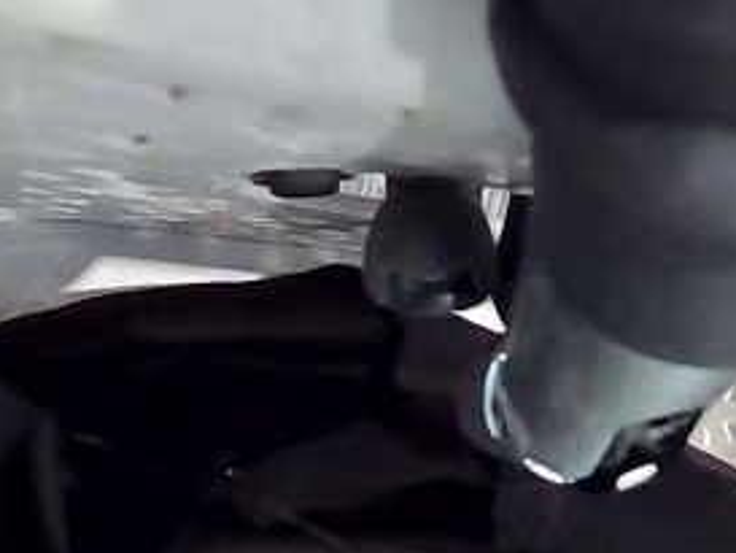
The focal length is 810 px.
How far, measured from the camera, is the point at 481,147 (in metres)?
0.09

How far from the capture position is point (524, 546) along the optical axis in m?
0.13

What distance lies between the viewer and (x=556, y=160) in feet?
0.21

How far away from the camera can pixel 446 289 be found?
0.12 meters

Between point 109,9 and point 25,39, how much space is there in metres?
0.01

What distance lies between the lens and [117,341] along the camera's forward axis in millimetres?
180

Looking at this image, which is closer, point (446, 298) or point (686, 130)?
point (686, 130)

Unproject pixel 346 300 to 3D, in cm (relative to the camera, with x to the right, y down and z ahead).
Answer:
(-0.5, 0.5, 17.8)

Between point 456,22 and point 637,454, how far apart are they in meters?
0.06

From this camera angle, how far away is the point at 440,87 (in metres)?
0.07

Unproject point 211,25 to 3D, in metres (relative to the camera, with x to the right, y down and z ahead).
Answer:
(-0.012, -0.020, 0.064)

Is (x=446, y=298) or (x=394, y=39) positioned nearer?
(x=394, y=39)

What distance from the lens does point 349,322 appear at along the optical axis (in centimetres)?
17.6

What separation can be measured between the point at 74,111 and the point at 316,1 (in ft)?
0.14

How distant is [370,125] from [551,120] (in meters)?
0.03

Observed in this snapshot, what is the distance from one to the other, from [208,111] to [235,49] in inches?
0.88

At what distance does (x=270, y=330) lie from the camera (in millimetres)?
179

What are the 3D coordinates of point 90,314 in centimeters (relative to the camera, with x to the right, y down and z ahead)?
(-6.0, 0.8, 18.3)

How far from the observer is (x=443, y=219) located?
0.381 ft

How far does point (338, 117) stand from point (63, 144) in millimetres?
49
